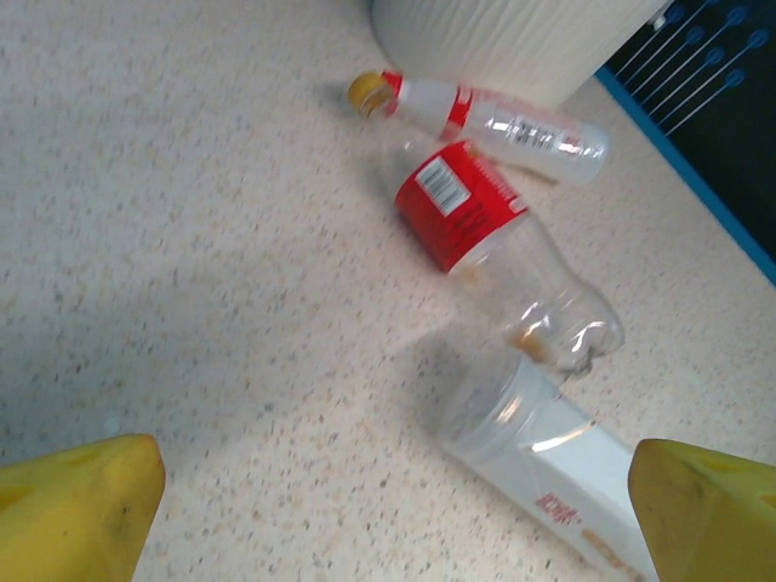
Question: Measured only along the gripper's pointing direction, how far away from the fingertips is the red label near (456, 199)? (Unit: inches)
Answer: 8.9 in

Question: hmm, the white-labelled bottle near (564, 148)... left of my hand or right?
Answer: right

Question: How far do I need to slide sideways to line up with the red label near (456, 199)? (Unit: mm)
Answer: right 38 mm

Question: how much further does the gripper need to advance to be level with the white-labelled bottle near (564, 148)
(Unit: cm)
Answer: 35.1 cm

